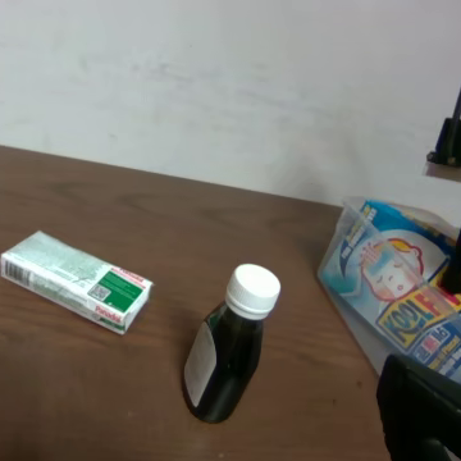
> How far away from the viewer does the bottle sit in inches? No need to be exact.
10 inches
> I need the width of the white-and-green box. Give it in inches. No need to be exact.
2 inches
> Can u tell how long the white-and-green box is
Give it in inches. No need to be exact.
5 inches
> Before the grasp: does the white cap fit within a 2.4 inches grip aperture?
yep
